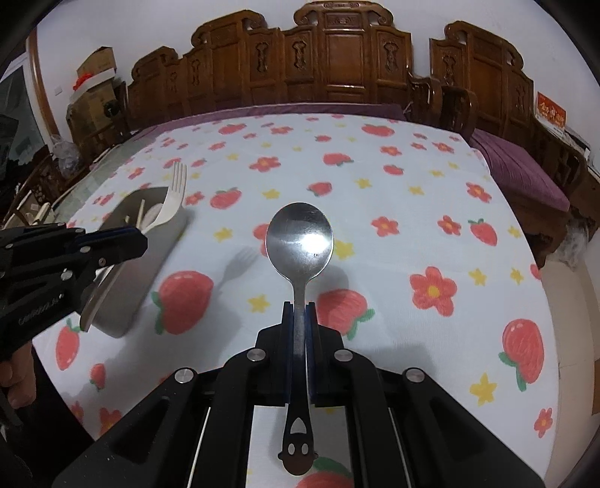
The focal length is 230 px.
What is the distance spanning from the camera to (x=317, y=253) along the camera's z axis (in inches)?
5.61

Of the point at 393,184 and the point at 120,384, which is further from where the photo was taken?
the point at 393,184

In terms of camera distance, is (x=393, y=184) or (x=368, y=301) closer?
(x=368, y=301)

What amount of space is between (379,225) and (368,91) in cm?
107.1

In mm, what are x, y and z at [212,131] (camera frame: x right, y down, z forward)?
(-249, -353, 569)

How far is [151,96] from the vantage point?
1.204m

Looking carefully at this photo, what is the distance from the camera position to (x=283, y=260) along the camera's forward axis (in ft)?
0.462

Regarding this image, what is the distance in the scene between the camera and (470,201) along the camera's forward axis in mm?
286

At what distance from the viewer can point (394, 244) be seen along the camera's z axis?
247 mm

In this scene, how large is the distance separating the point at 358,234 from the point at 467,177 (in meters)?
0.281

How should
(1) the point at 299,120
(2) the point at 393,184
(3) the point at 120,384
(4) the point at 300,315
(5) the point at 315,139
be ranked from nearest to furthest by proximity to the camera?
(4) the point at 300,315
(3) the point at 120,384
(2) the point at 393,184
(5) the point at 315,139
(1) the point at 299,120

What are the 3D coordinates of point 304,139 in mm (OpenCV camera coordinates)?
(11, -237, 444)

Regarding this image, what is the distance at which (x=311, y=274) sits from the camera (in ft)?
0.463

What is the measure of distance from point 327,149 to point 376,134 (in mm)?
144

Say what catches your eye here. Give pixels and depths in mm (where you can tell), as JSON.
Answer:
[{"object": "table", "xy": [412, 195], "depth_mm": 300}, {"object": "floor", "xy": [570, 300]}, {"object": "fork", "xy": [173, 198], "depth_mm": 156}, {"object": "steel spoon", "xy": [299, 240], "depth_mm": 143}, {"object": "tray", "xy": [149, 262], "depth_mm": 235}]

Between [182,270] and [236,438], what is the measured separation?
243mm

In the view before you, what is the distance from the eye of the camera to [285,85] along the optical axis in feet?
3.367

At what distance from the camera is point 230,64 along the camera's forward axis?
39.40 inches
